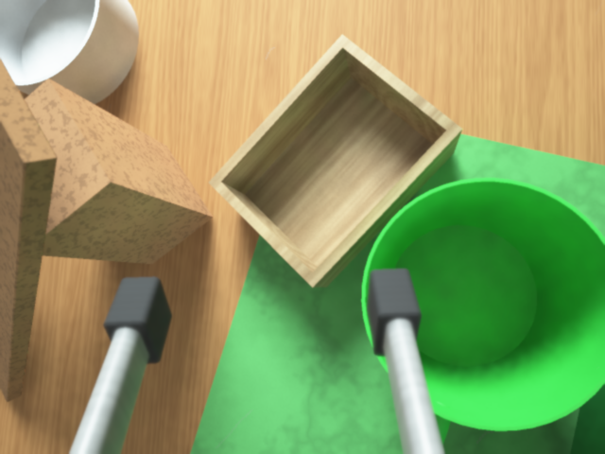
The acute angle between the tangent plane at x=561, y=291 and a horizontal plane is 84°.
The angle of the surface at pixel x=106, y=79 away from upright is 1°.
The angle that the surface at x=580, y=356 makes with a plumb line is 2°.
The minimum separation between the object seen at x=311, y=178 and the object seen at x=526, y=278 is 1.1 centimeters.
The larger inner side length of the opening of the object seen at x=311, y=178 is 9.4 centimeters.
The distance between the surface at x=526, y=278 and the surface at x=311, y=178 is 12.7 centimeters.
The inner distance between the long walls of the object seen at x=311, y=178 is 6.9 centimeters.
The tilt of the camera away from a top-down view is 15°.
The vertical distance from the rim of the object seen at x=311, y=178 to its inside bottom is 3.5 centimeters.
